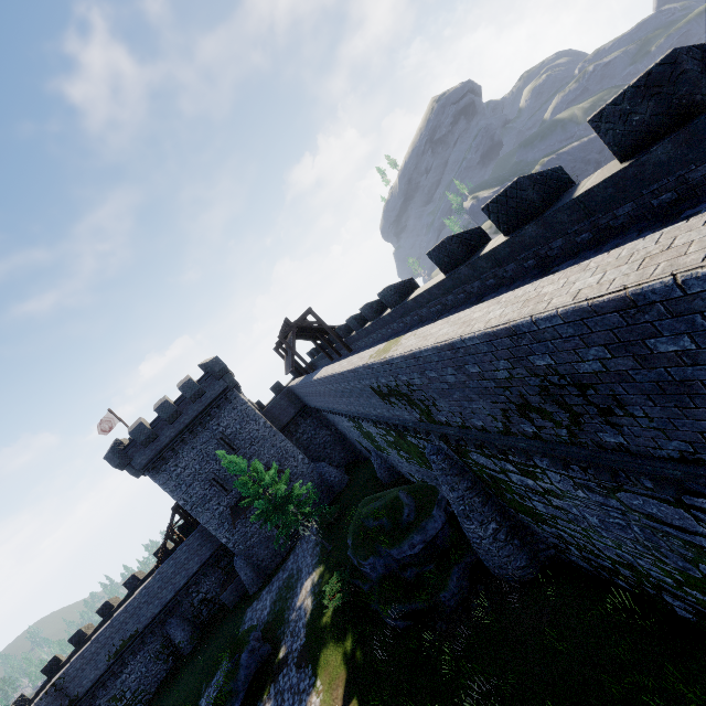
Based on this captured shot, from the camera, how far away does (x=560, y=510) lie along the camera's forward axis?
941 cm

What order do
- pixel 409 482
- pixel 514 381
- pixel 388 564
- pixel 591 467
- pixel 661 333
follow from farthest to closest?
pixel 409 482 > pixel 388 564 > pixel 591 467 > pixel 514 381 > pixel 661 333

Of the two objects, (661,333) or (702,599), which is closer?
(661,333)

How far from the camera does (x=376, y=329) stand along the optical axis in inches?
743

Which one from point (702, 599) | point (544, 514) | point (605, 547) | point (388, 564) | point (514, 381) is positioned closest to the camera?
point (514, 381)

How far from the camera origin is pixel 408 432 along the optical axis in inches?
602

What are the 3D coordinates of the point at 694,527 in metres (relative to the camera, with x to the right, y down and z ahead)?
(5.64, 2.89, 5.83)

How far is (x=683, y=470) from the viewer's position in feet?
13.7

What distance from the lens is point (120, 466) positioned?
94.5 ft

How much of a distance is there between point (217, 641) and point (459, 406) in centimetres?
3244

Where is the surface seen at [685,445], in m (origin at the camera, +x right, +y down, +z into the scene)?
(3.72, 1.03, 3.94)

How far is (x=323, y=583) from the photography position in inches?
900

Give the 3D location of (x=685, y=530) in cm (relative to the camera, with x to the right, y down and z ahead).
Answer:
(570, 304, 605)

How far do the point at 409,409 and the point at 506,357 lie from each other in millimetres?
5779

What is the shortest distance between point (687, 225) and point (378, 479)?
28.4 m

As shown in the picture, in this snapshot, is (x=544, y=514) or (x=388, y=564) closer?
(x=544, y=514)

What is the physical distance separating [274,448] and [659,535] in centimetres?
2944

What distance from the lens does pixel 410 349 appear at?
7555mm

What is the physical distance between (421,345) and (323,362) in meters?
28.4

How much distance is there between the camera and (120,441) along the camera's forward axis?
29.2 meters

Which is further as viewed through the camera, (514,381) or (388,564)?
(388,564)

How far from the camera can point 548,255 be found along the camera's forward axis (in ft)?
26.9

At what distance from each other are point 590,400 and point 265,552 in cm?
3336
